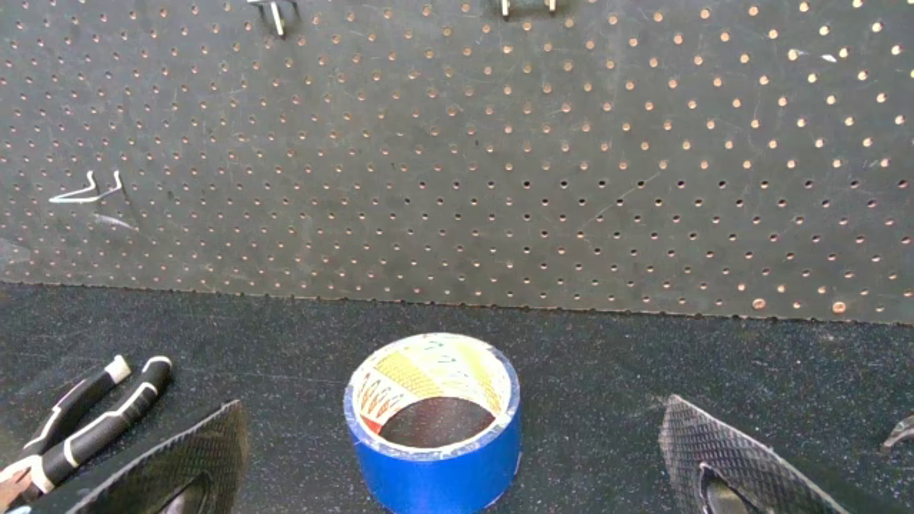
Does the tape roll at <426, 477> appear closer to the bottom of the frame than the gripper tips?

Yes.

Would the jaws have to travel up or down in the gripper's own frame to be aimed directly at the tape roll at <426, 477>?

Move the gripper down.

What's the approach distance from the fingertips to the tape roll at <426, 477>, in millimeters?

Around 66 millimeters forward.

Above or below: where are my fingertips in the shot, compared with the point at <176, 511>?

In the shot, the fingertips are above the point at <176, 511>.

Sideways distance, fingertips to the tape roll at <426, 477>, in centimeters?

1.4 centimeters to the left, more or less.

